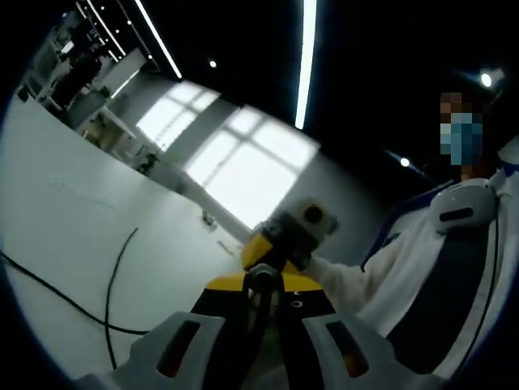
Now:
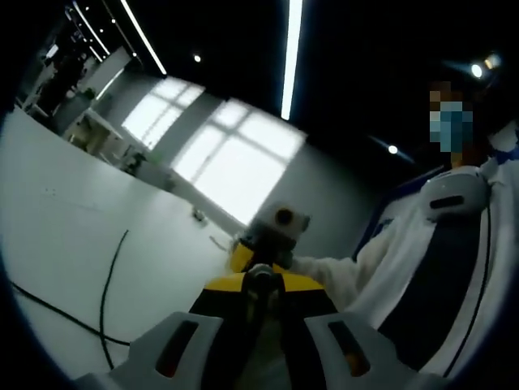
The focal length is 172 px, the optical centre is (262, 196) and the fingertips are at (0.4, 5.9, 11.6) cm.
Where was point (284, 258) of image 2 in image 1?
[299, 258]
